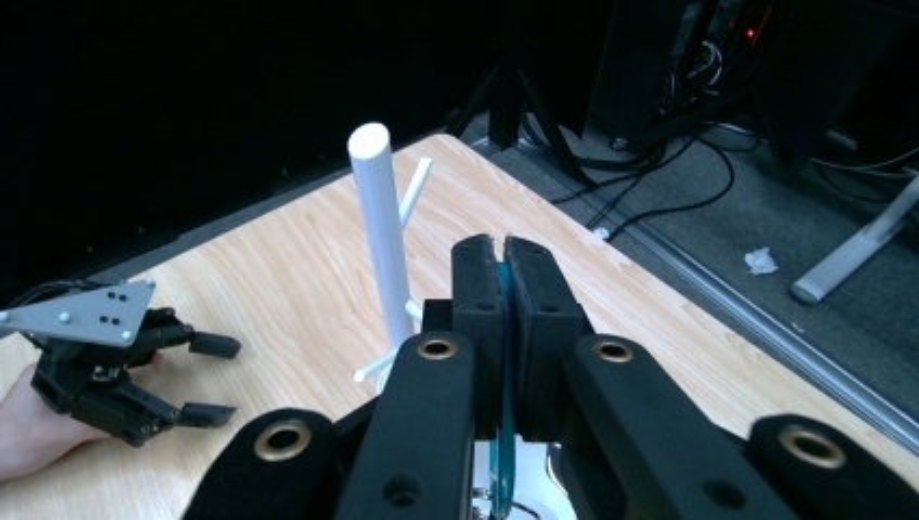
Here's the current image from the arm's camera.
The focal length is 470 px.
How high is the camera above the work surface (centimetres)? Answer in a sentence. It's 38.3 cm up.
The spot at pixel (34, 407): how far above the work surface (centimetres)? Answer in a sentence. It's 6.5 cm up.
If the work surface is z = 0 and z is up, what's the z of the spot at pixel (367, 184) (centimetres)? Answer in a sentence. Its height is 24.0 cm.
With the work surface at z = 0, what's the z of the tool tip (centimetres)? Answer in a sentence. I'd estimate 29.4 cm.
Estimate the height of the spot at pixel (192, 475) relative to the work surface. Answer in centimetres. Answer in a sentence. It's 0.0 cm up.
